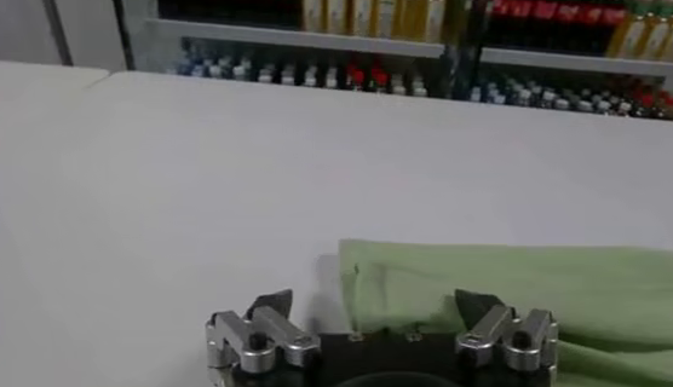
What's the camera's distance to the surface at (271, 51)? 147.4 centimeters
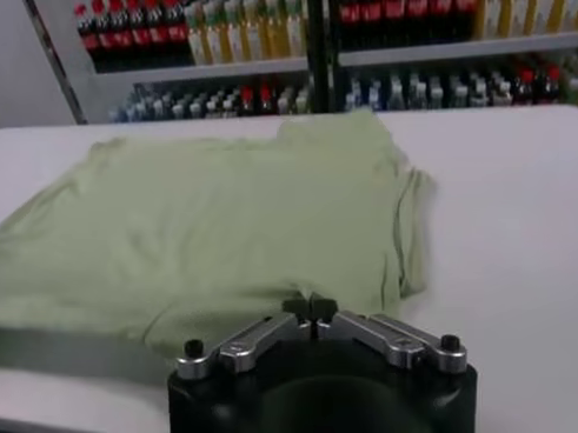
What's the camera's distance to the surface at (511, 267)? 36.4 centimeters
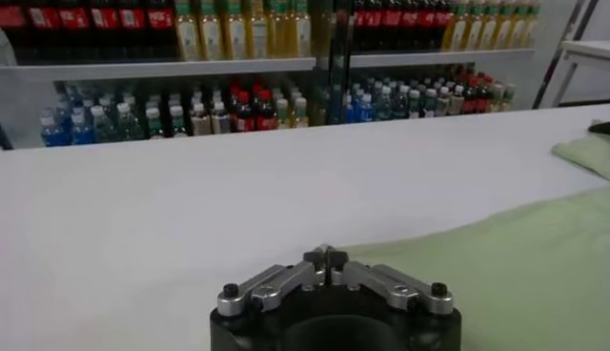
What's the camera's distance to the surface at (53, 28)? 83.6 centimeters
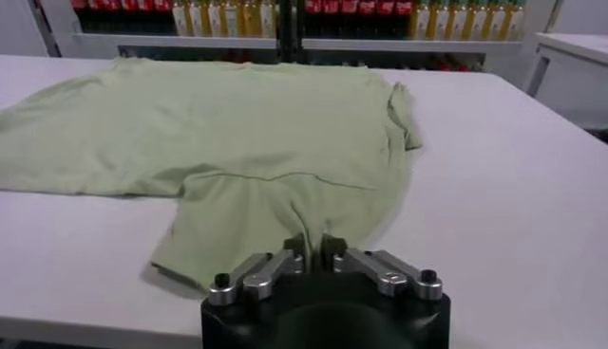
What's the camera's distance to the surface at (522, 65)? 129.9 centimeters
